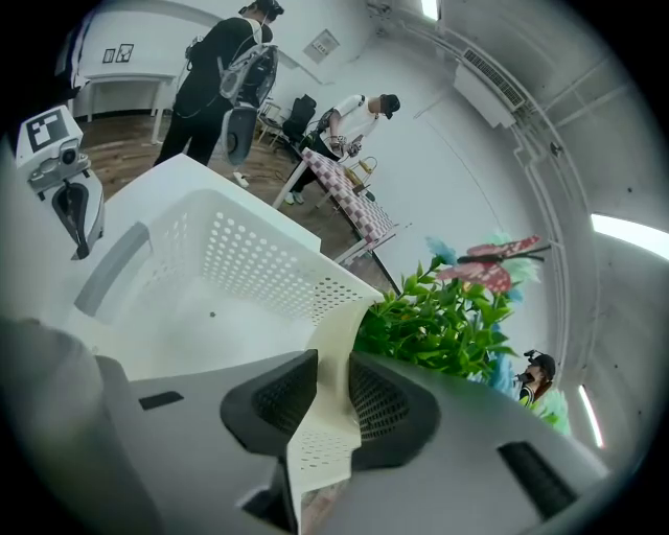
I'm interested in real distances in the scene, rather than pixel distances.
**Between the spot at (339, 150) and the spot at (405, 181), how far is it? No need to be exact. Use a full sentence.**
A string stretched from the spot at (405, 181) to the spot at (339, 150) would measure 125 cm.

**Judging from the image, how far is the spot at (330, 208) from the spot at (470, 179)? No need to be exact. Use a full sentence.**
A straight line from the spot at (330, 208) to the spot at (470, 179) would be 225 cm long.

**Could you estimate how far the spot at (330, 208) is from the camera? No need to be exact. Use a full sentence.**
The distance from the camera to the spot at (330, 208) is 265 cm.

